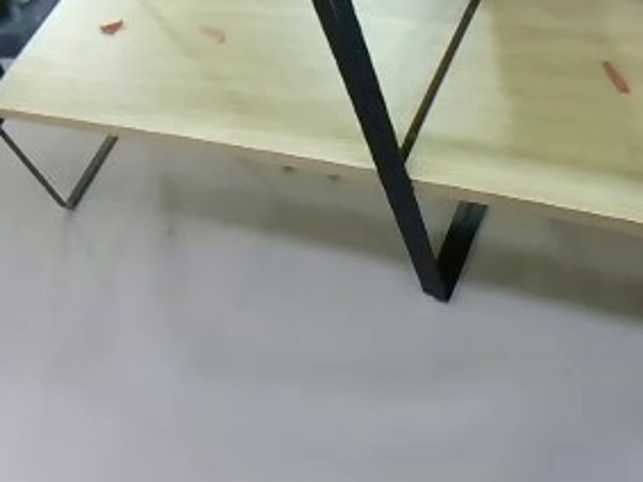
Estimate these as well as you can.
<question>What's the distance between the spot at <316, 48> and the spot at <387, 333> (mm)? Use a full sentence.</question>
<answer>The direct distance between the spot at <316, 48> and the spot at <387, 333> works out to 227 mm.</answer>
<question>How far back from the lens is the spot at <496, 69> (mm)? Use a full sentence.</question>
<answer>In this image, the depth of the spot at <496, 69> is roughly 542 mm.</answer>
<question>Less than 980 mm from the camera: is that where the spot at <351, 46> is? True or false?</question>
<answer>true</answer>
